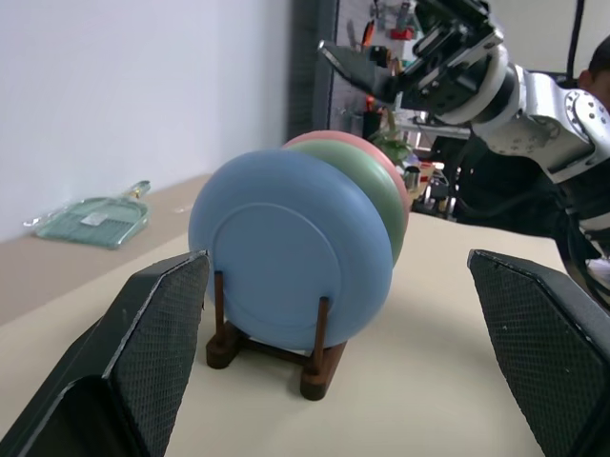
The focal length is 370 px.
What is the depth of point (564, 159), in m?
0.305
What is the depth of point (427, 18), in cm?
26.1
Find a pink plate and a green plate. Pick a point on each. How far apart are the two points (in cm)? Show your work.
Pink plate: at (356, 142), depth ≈ 40.9 cm
Green plate: at (339, 154), depth ≈ 37.2 cm
Difference in the image plane ≈ 3.1 cm
Depth difference = 40.9 − 37.2 = 3.7 cm
Straight-line distance = √(difference in the image plane² + depth difference²) = √(3.1² + 3.7²) = 4.8 cm
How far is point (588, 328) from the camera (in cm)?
6.1
